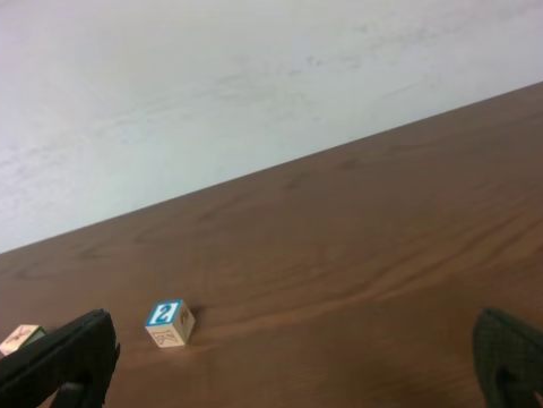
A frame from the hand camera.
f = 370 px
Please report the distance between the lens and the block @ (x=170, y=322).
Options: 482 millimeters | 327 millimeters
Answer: 327 millimeters
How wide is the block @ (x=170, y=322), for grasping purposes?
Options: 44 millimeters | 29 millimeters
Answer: 44 millimeters
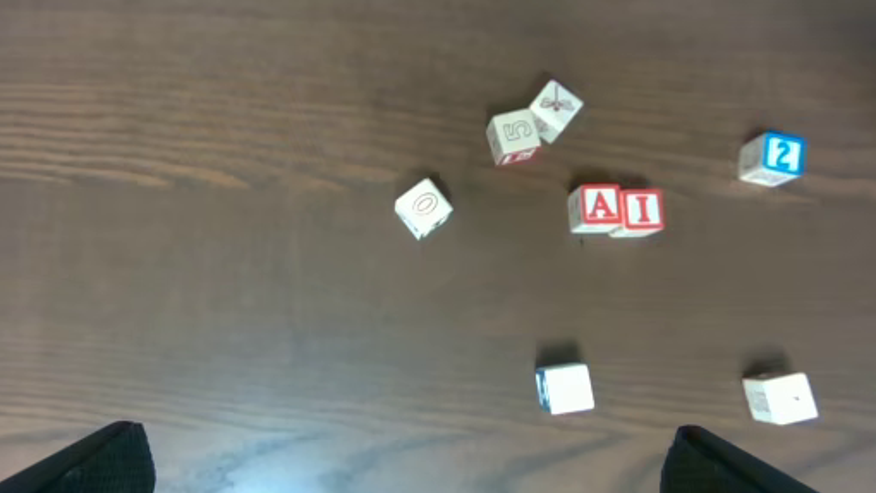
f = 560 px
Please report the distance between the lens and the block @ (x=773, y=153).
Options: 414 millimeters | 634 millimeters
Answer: 414 millimeters
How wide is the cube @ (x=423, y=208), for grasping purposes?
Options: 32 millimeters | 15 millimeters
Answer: 32 millimeters
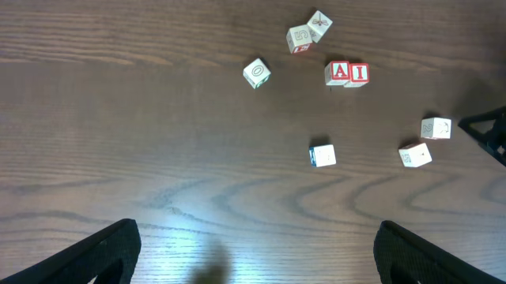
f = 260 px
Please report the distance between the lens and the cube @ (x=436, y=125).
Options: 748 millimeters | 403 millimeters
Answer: 403 millimeters
